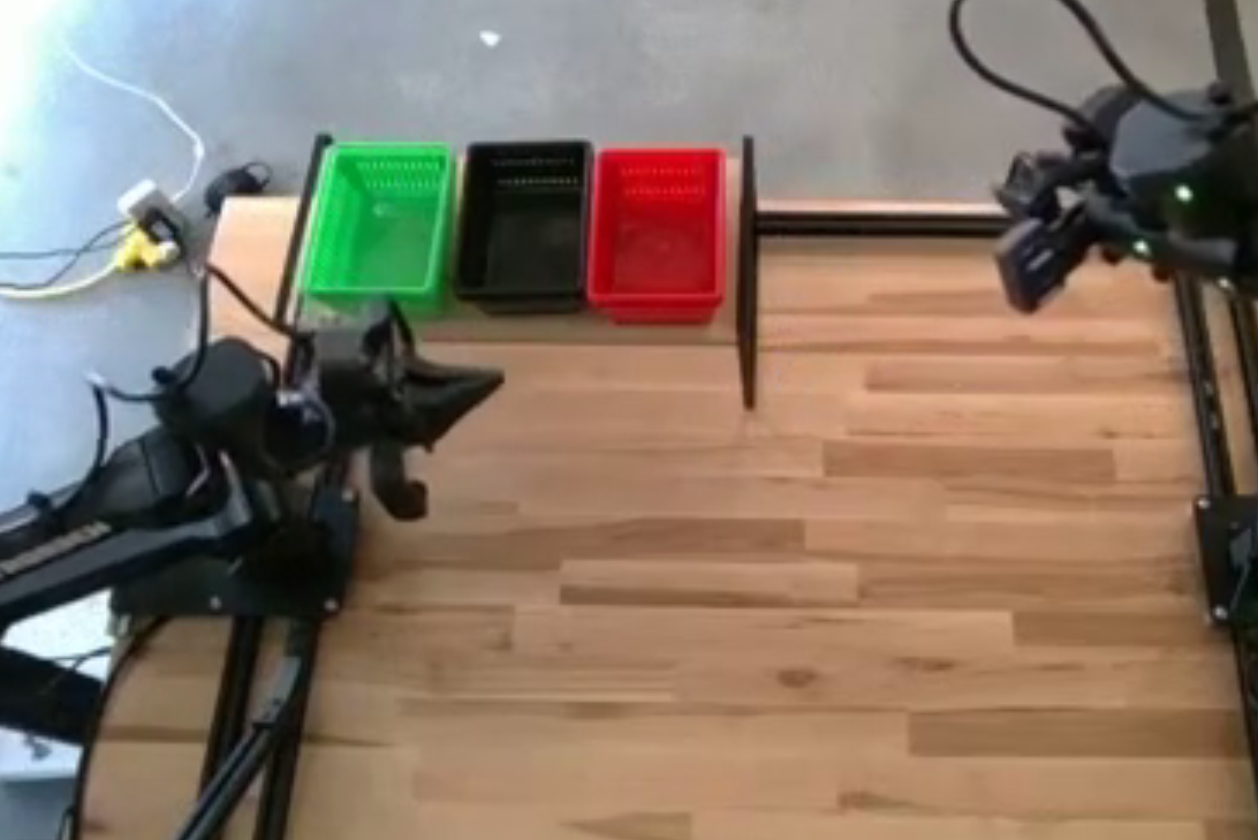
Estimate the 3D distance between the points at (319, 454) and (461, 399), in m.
0.115
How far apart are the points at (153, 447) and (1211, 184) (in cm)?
74.7
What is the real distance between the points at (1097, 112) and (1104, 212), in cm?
7.0
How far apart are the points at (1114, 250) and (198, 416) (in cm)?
62.3
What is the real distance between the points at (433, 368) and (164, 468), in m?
0.207
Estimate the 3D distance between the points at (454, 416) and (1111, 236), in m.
0.507
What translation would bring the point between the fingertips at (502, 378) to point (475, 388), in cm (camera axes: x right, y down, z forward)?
-1.8, 0.8, -1.4
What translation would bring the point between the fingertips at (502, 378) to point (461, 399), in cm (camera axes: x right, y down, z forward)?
-2.9, 1.6, -1.5
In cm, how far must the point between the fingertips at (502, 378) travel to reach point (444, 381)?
4.5
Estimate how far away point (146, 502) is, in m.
0.808
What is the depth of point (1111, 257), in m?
0.713
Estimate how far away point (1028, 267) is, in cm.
67.8
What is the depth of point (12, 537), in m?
0.805
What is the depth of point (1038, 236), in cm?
67.9
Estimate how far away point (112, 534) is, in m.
0.832
